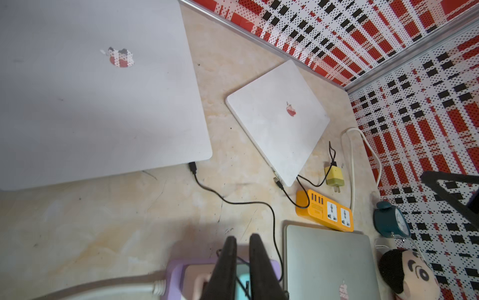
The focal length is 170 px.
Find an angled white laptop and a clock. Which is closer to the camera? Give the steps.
Angled white laptop: pixel (277, 108), depth ≈ 39.6 cm
Clock: pixel (391, 226), depth ≈ 46.8 cm
Compare the depths: 39.6 < 46.8
Answer: angled white laptop
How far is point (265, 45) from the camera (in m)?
0.507
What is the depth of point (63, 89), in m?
0.195
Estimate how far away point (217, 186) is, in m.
0.272
